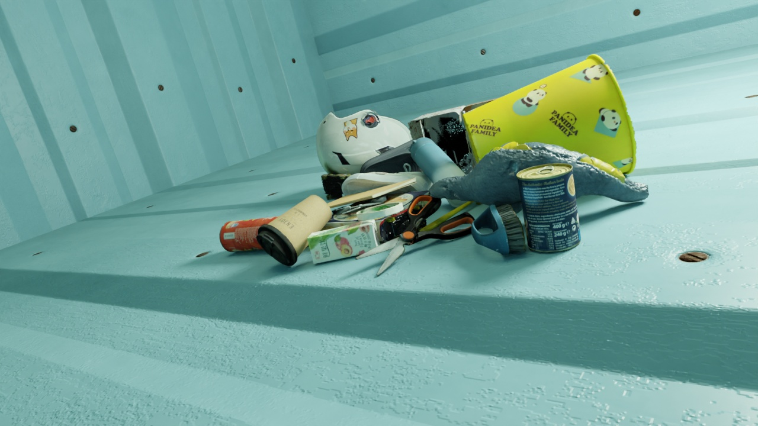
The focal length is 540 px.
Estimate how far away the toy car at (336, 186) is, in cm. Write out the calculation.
Edges: (321, 175), (349, 175)
Actual size across the view ≈ 7.4 cm
Size in pixels = 349 - 321 = 28 px
Distance = focal length × actual size / size in pixels = 540 × 7.4 / 28 = 142.7 cm
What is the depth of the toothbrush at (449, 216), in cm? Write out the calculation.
Edges: (421, 231), (473, 201)
Actual size across the view ≈ 11.4 cm
Size in pixels = √((473 - 421)² + (231 - 201)²) = 60 px
Distance = focal length × actual size / size in pixels = 540 × 11.4 / 60 = 102.6 cm
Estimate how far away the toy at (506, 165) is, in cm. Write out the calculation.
Edges: (429, 191), (647, 185)
Actual size across the view ≈ 35.2 cm
Size in pixels = √((647 - 429)² + (191 - 185)²) = 218 px
Distance = focal length × actual size / size in pixels = 540 × 35.2 / 218 = 87.2 cm
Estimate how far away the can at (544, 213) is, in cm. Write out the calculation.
Edges: (543, 164), (556, 252)
Actual size across the view ≈ 12.5 cm
Size in pixels = √((556 - 543)² + (252 - 164)²) = 89 px
Distance = focal length × actual size / size in pixels = 540 × 12.5 / 89 = 75.8 cm
